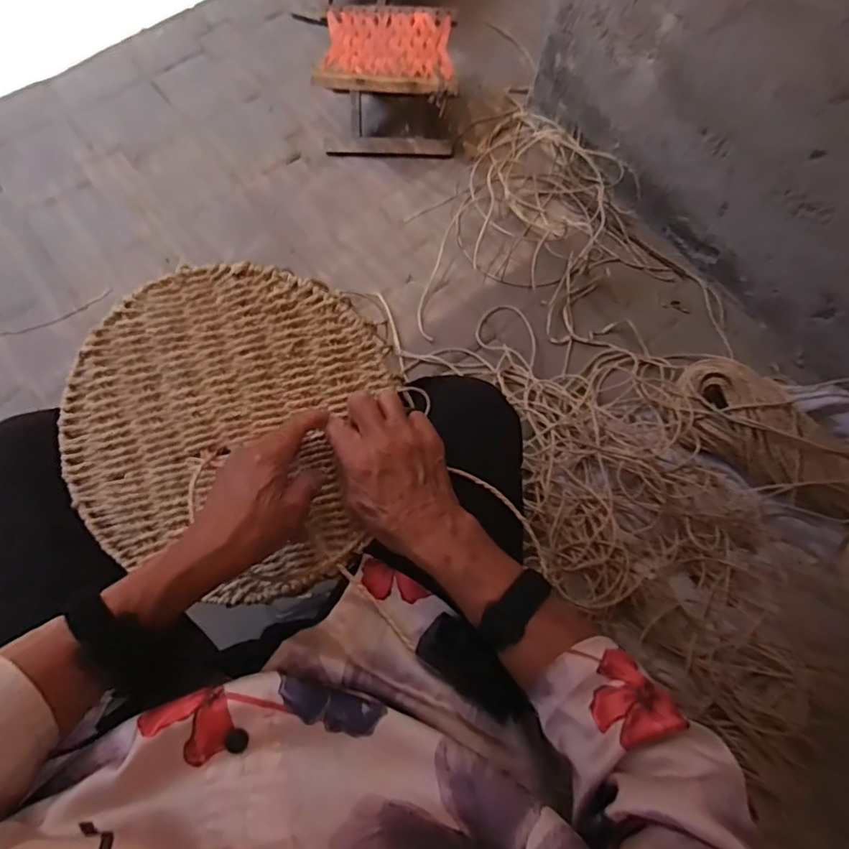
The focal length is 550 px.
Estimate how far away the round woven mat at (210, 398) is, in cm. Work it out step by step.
Edge pixels: (229, 263), (229, 605)
Physical span ≈ 29.3 cm
Span in pixels = 605 − 263 = 342 px
Distance = focal length × physical span / span in pixels = 550 × 29.3 / 342 = 47.1 cm
